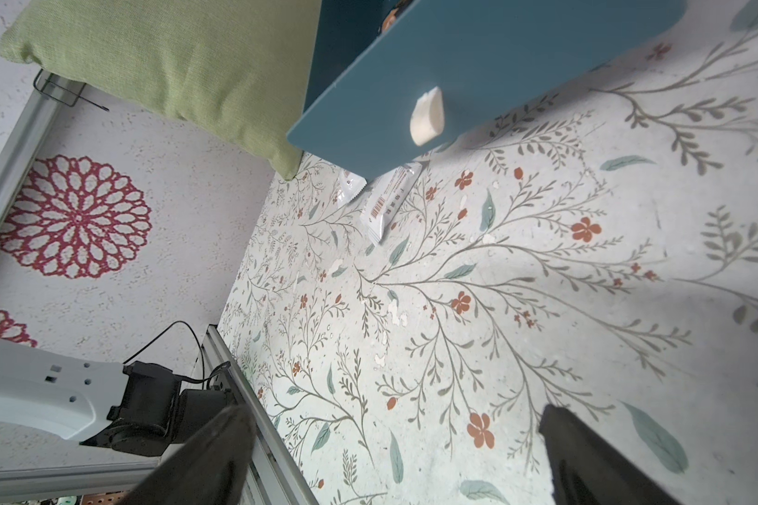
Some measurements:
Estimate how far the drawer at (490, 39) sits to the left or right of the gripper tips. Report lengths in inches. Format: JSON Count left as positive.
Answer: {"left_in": -1.4}
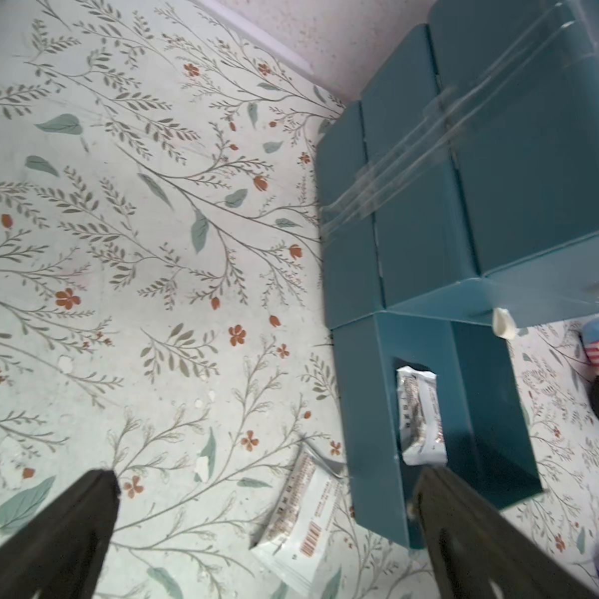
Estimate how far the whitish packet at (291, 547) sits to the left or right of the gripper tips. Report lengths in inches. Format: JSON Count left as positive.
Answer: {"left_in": -0.4}
